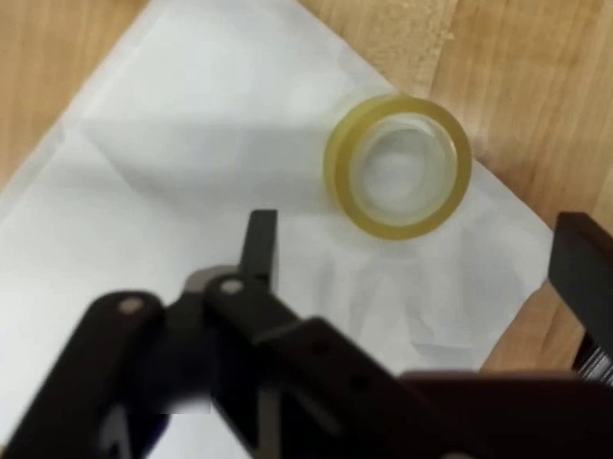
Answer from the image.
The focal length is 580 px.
1. i need the depth for the yellowish tape roll at (397, 126)
[mm] Return JSON.
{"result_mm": 189}
2. Any idea how wide the yellowish tape roll at (397, 126) is (mm)? Return JSON.
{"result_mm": 47}
